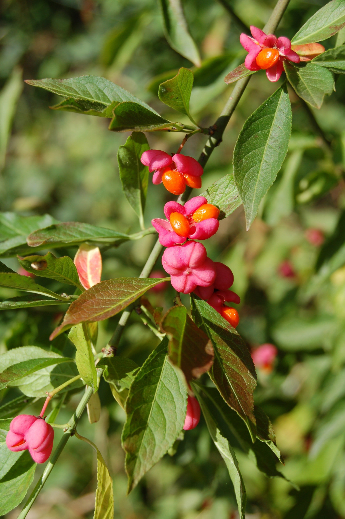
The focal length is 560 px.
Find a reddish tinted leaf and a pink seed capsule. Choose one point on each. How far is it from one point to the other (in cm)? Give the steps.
Reddish tinted leaf: at (106, 300), depth ≈ 14.9 cm
Pink seed capsule: at (192, 413), depth ≈ 16.8 cm
Difference across the image ≈ 4.3 cm
Depth difference = 16.8 − 14.9 = 1.9 cm
Distance = √(difference across the image² + depth difference²) = √(4.3² + 1.9²) = 4.7 cm
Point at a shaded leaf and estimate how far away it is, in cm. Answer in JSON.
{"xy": [152, 413], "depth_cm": 14.6}
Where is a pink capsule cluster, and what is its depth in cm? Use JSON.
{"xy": [31, 437], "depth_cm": 15.5}
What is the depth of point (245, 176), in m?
0.156
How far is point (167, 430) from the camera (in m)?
0.144
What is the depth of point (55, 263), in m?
0.164
